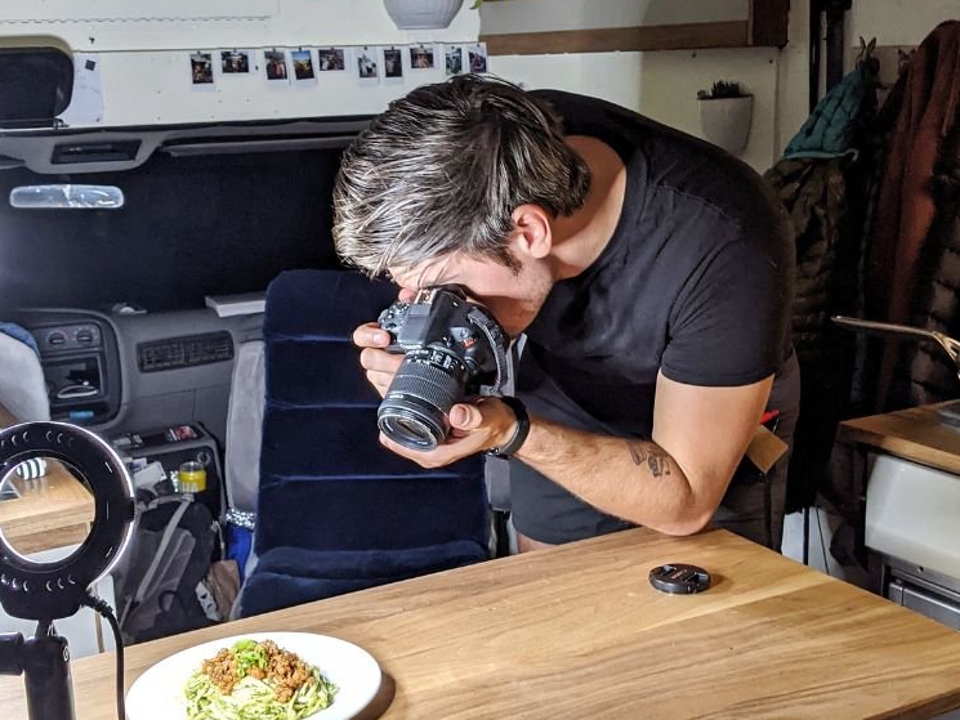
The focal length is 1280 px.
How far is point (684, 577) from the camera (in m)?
1.587
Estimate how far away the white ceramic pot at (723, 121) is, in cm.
309.2
